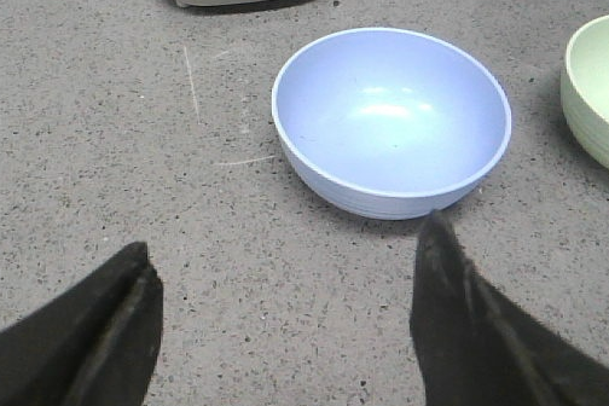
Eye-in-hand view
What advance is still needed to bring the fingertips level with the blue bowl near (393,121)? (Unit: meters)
~0.273 meters
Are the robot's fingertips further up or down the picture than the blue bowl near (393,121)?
down
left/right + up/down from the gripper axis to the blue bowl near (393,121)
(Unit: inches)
2.6 inches to the right, 1.6 inches down
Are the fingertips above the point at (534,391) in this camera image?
yes
